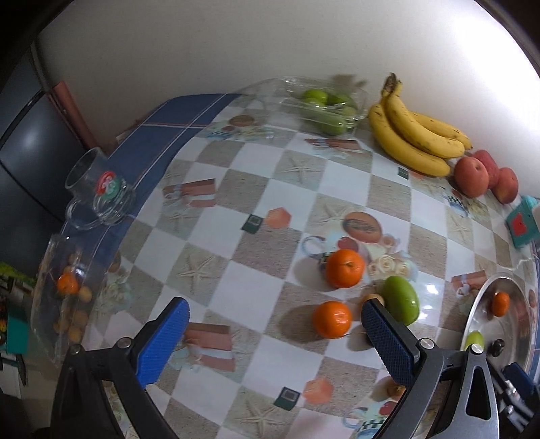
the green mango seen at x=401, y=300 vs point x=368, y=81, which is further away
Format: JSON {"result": "point x=368, y=81"}
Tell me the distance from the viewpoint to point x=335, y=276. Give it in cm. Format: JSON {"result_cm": 18.8}
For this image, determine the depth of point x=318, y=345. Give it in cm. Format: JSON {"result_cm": 18.3}
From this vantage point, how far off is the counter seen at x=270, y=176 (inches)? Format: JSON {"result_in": 10.8}
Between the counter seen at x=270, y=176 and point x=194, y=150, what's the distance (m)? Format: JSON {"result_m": 0.147}
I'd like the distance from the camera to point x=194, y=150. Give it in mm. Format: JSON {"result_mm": 309}
